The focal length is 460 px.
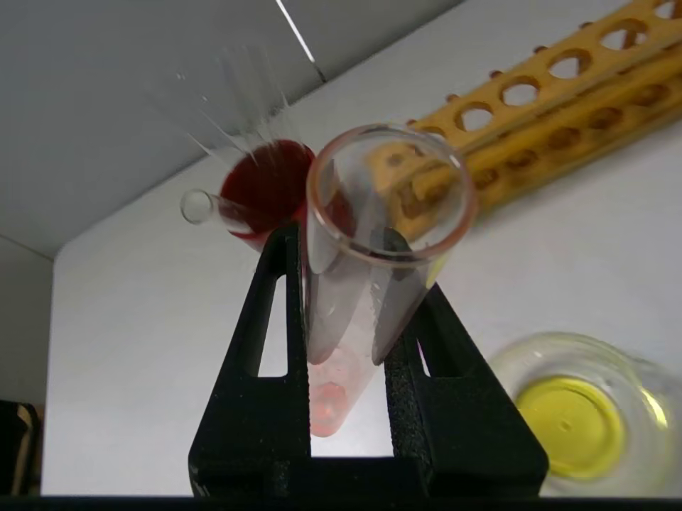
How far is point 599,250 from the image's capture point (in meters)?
0.311

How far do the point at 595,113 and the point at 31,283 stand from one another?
66.3cm

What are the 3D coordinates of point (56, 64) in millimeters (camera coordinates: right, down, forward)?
(-247, -166, 372)

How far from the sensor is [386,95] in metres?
0.436

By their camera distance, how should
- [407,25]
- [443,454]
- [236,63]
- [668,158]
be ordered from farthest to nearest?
[407,25], [236,63], [668,158], [443,454]

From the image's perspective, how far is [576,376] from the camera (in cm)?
28.4

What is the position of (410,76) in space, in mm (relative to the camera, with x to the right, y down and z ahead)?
(64, -167, 434)

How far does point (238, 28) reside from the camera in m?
0.404

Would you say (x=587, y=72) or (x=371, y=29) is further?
(x=371, y=29)

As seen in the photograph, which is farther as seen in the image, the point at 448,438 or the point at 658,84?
the point at 658,84

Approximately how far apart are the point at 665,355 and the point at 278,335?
0.811 feet

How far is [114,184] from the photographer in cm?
49.9

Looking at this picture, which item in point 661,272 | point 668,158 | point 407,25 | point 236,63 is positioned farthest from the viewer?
point 407,25

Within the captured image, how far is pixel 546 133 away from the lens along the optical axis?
1.123 ft

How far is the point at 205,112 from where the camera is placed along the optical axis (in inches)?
17.96

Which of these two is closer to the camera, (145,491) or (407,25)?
(145,491)

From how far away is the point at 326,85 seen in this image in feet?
1.558

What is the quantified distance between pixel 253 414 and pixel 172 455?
1.138 ft

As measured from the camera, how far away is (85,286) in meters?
0.498

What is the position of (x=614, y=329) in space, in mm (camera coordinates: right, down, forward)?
(162, 44, 289)

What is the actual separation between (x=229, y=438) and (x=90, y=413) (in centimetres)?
43.1

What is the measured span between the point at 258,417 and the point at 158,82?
0.425 meters

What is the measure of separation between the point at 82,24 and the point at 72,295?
0.293 m
